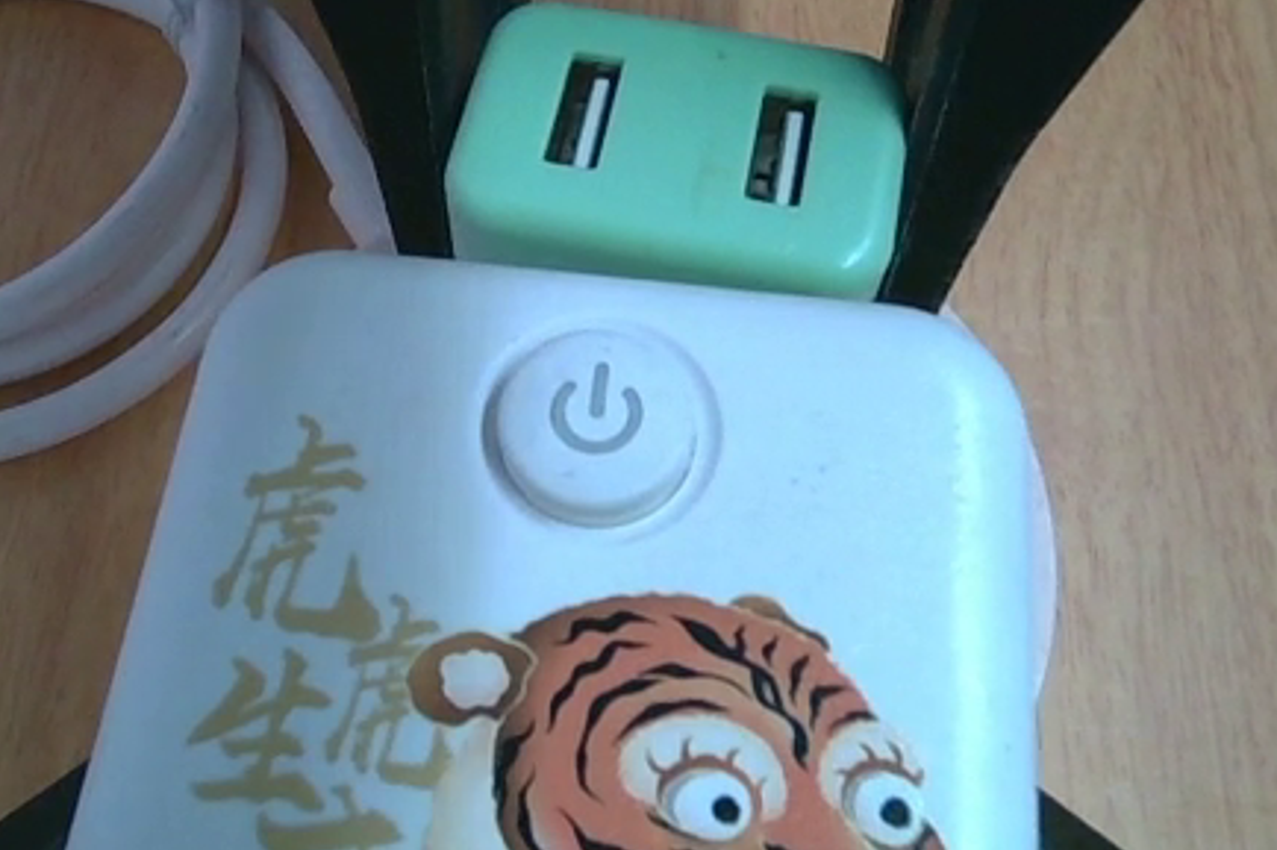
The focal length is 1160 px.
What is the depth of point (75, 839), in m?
0.067
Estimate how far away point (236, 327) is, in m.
0.079
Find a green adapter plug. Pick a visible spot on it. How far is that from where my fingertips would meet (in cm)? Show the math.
Where the fingertips would meet: at (548, 807), depth ~ 9.5 cm
Green adapter plug: at (631, 145), depth ~ 10.1 cm
Ahead = object depth - fingertip depth = 10.1 - 9.5 = 0.6 cm
Right of the fingertips ~ 0.7 cm
Down from the fingertips ~ -5.6 cm
Total distance = sqrt(ahead**2 + right**2 + down**2) = sqrt(0.6**2 + 0.7**2 + (-5.6)**2) = 5.7 cm
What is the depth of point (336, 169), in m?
0.181
